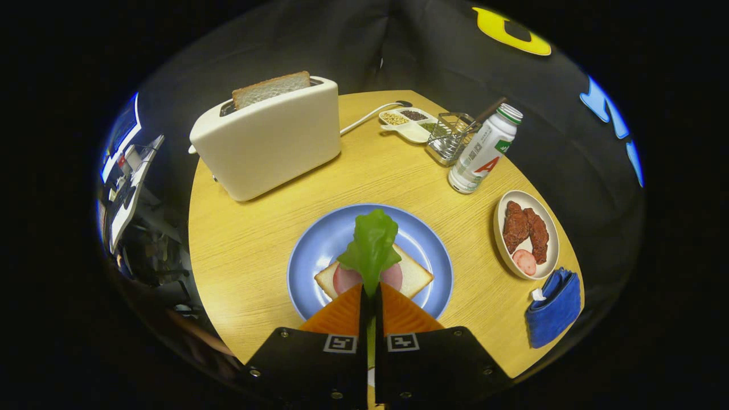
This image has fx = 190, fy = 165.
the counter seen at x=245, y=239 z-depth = 233 millimetres
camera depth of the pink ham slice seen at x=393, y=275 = 196 millimetres
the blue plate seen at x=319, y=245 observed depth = 232 millimetres
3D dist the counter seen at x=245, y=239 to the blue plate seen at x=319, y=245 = 122 millimetres
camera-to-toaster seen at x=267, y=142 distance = 206 millimetres
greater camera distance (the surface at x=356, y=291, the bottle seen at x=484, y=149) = the bottle seen at x=484, y=149
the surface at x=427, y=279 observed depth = 211 millimetres
